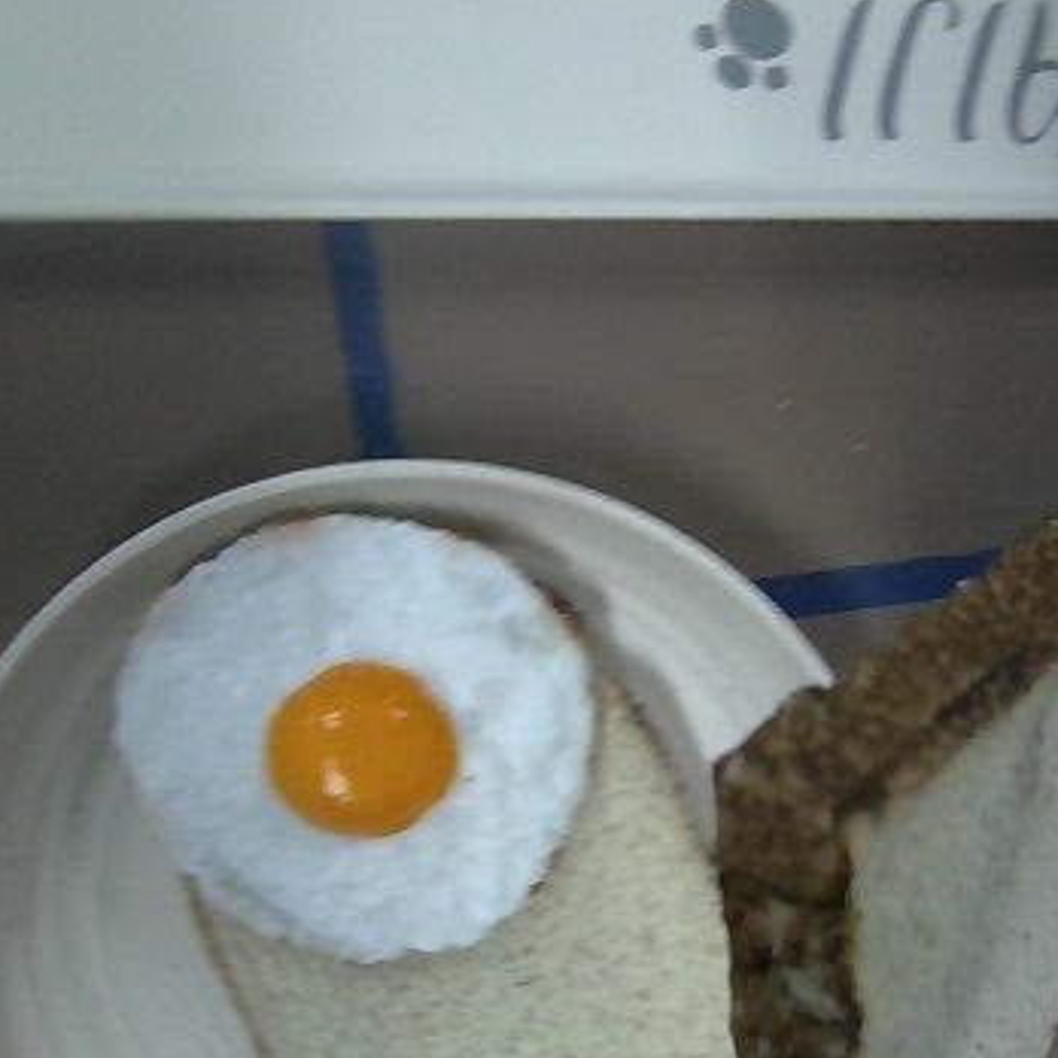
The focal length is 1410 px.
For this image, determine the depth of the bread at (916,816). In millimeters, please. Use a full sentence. Relative to the camera, the bread at (916,816) sits at a depth of 156 mm.
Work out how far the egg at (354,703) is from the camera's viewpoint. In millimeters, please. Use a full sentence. The camera is separated from the egg at (354,703) by 274 mm.
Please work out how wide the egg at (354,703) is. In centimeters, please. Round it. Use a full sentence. In reality, the egg at (354,703) is 9 cm wide.
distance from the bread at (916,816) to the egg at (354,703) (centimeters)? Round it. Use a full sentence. The distance of the bread at (916,816) from the egg at (354,703) is about 15 cm.
